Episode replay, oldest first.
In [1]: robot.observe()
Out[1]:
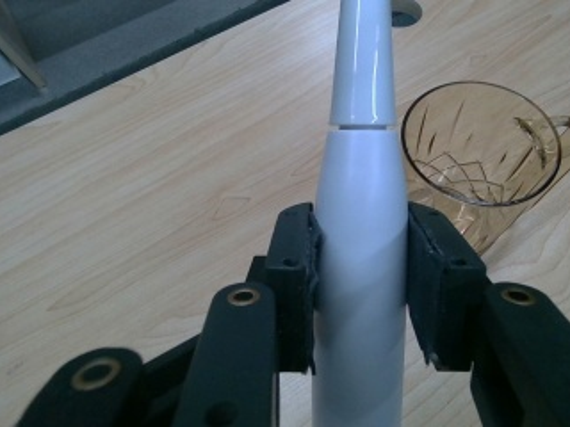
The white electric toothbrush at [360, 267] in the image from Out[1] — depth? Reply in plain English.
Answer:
It's roughly 89 millimetres from the lens.
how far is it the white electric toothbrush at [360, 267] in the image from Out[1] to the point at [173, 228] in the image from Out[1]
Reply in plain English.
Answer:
Estimated: 230 millimetres.
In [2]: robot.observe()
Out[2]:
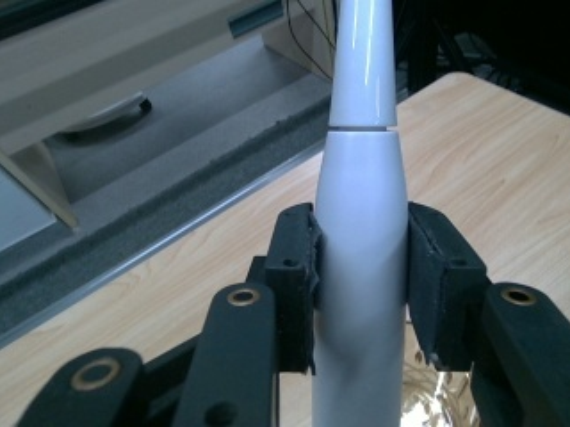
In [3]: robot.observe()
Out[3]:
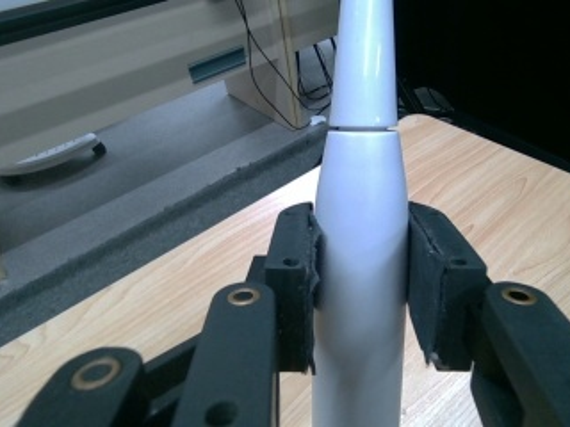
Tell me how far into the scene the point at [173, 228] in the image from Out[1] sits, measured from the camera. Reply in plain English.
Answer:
I'd say 296 millimetres.
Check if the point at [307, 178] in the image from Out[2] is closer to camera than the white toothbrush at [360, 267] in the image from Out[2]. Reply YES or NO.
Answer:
NO
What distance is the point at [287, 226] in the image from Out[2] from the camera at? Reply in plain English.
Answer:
It's about 92 millimetres away.
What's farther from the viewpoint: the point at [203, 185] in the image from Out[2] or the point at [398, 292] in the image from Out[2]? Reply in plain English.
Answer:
Probably the point at [203, 185] in the image from Out[2].
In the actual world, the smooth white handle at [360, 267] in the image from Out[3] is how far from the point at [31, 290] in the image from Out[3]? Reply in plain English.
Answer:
They're about 1377 millimetres apart.
